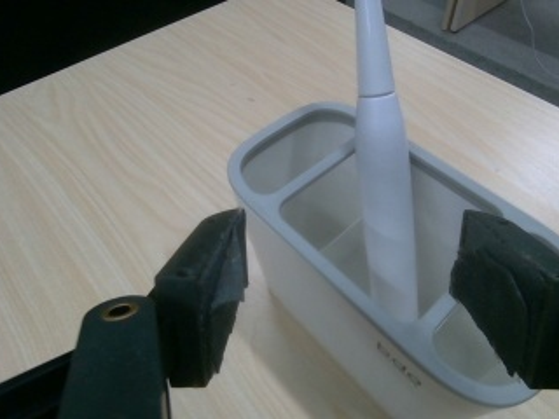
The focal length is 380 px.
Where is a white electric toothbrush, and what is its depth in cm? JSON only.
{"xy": [383, 157], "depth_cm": 16.0}
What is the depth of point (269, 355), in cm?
23.2
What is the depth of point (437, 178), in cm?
17.1
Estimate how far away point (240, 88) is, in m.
0.383
